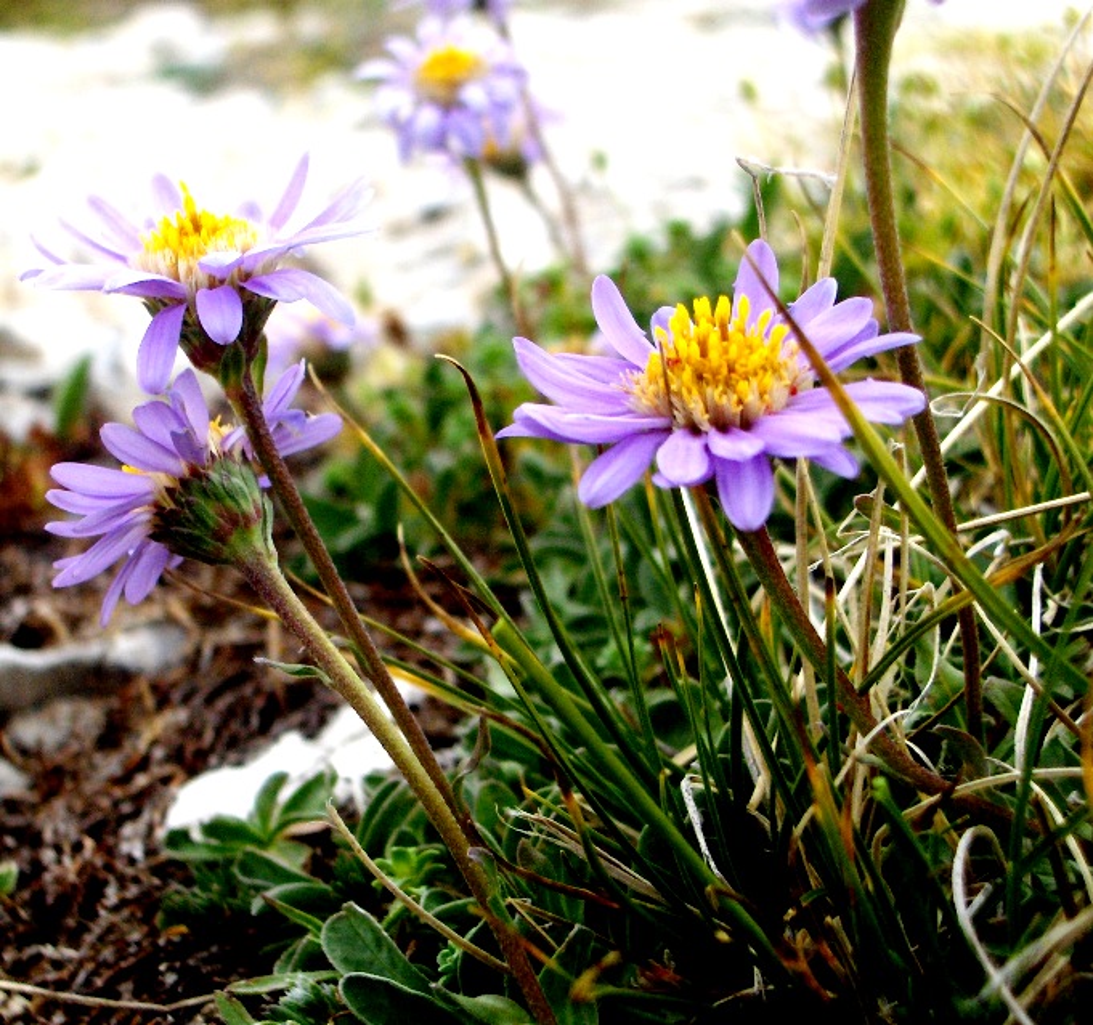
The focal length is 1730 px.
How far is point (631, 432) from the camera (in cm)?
13.2
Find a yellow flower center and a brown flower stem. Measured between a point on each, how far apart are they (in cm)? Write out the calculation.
Yellow flower center: at (719, 368), depth ≈ 13.3 cm
Brown flower stem: at (337, 586), depth ≈ 14.1 cm
Gap across the image ≈ 3.5 cm
Depth gap = 14.1 - 13.3 = 0.8 cm
Total distance = √(gap across the image² + depth gap²) = √(3.5² + 0.8²) = 3.6 cm
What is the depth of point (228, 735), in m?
0.222
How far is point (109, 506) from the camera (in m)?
0.146
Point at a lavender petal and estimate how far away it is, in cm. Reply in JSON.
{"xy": [567, 380], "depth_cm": 13.7}
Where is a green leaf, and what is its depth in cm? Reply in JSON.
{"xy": [368, 948], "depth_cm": 15.3}
